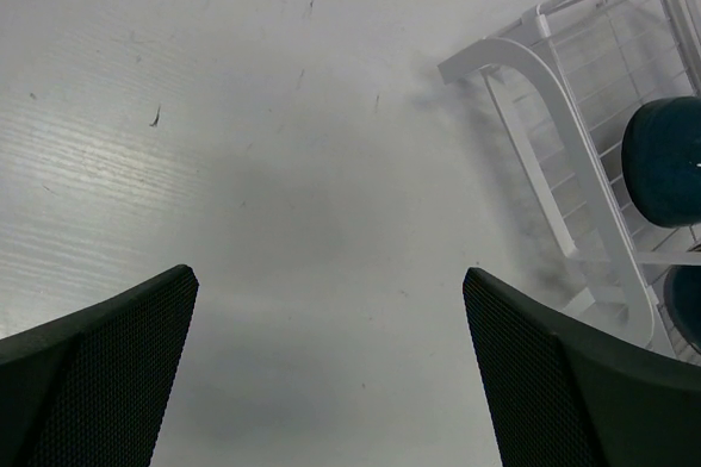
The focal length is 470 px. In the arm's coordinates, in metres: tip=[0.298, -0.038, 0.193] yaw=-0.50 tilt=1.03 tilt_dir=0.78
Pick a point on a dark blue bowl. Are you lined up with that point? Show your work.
Dark blue bowl: at (675, 169)
Where the gripper would land if lowered straight down: (224, 266)
Offset right in the picture ≈ 0.357 m
Offset up in the picture ≈ 0.083 m
Picture right, in the arm's axes = (cos(yaw), sin(yaw)) = (cos(-0.50), sin(-0.50)) = (0.878, -0.479)
Picture up, in the arm's axes = (-sin(yaw), cos(yaw)) = (0.479, 0.878)
Move = offset right * picture right + offset up * picture up = 0.357 * (0.878, -0.479) + 0.083 * (0.479, 0.878) = (0.353, -0.098) m
Target = tip + move = (0.298, -0.038) + (0.353, -0.098) = (0.651, -0.136) m
Length of the move = sqrt(0.353^2 + (-0.098)^2) = 0.366 m
Lined up (within 0.02 m)? 0.366 >= 0.02, so no
